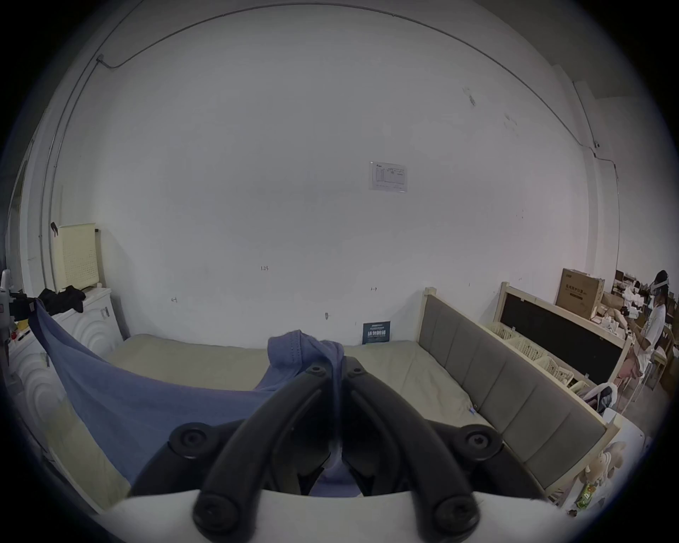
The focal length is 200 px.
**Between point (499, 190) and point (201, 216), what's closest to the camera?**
point (201, 216)

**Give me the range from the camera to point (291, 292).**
42.4 inches

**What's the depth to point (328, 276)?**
42.9 inches

